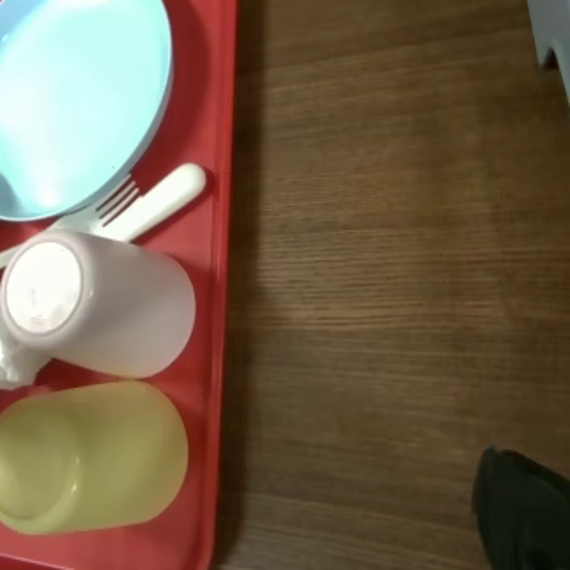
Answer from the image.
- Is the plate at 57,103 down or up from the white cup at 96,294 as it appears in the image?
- Up
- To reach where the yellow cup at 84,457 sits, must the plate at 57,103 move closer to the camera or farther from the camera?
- Closer
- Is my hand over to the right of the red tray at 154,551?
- Yes
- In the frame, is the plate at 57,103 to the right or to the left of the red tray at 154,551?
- Left
